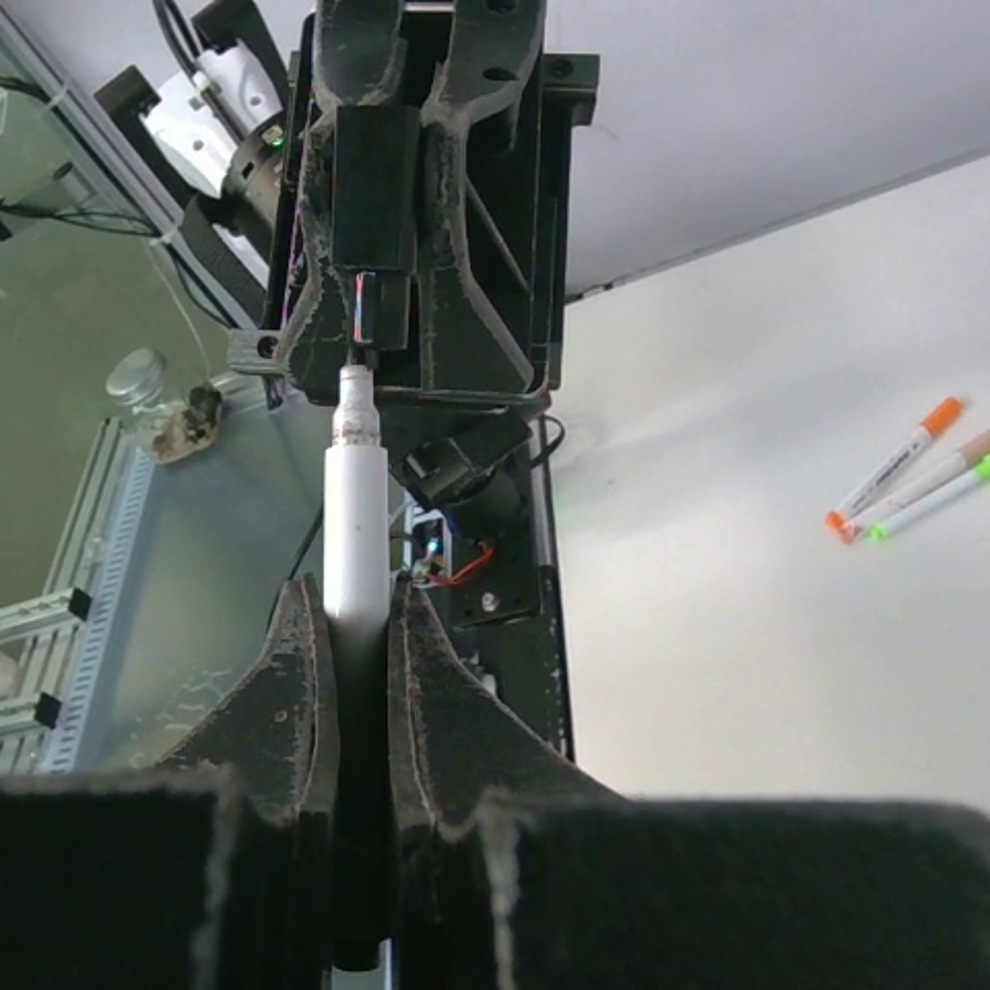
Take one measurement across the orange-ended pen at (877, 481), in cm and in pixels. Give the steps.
Real span ≈ 12.4 cm
Endpoints: (832, 526), (958, 401)
Apparent span = √((958 - 832)² + (526 - 401)²) = 177 px
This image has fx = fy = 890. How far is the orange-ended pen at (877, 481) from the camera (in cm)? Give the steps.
Distance from the camera = focal length · real span / apparent span = 890 · 12.4 / 177 = 62.4 cm
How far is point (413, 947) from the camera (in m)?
0.060
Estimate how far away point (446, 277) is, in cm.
15.1
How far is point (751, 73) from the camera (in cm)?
74.9
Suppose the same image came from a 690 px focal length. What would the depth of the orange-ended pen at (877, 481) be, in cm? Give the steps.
Distance from the camera = focal length · real span / apparent span = 690 · 12.4 / 177 = 48.3 cm
